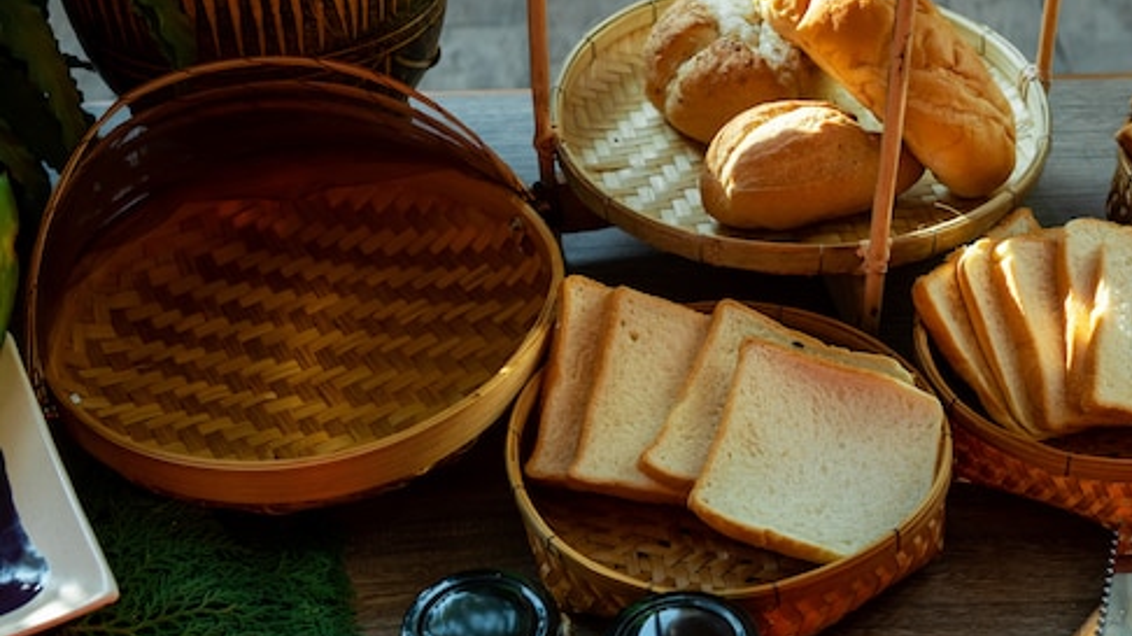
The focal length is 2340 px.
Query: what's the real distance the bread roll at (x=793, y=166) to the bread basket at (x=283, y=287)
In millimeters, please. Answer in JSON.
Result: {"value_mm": 292}
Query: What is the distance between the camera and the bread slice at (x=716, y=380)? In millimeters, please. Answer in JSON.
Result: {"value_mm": 1195}
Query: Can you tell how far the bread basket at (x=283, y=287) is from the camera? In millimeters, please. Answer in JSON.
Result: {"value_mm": 1296}
